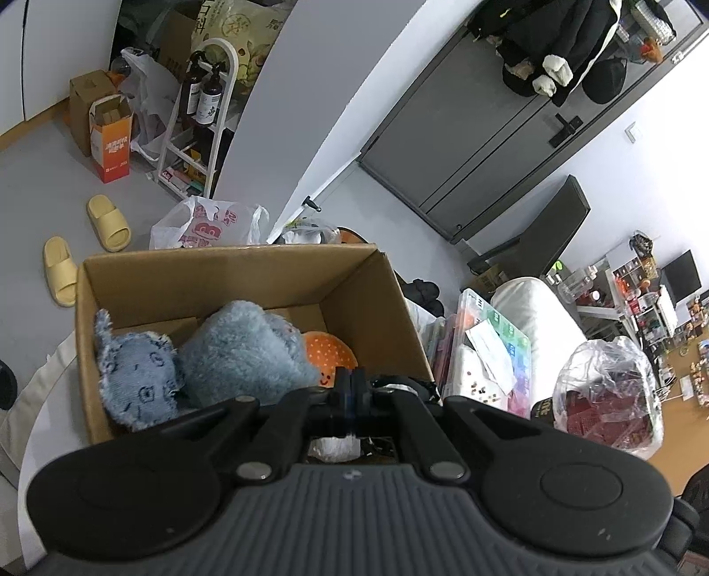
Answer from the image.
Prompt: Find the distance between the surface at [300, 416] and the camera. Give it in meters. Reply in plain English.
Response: 0.09 metres from the camera.

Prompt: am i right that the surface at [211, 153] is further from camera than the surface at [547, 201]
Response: no

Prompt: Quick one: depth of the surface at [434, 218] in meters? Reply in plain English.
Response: It's 1.80 metres away.

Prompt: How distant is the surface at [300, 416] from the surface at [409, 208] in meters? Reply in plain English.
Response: Roughly 1.82 metres.

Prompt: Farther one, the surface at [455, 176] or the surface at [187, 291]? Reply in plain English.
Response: The surface at [455, 176] lies farther out.

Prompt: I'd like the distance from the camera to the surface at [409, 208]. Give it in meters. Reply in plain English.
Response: Looks like 1.79 metres.

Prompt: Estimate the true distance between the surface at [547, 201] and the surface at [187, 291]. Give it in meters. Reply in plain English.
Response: My estimate is 1.74 metres.

